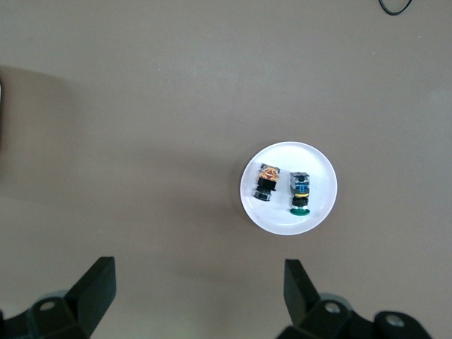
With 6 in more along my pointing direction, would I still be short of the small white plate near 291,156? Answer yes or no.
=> yes
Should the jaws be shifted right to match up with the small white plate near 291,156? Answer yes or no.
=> yes
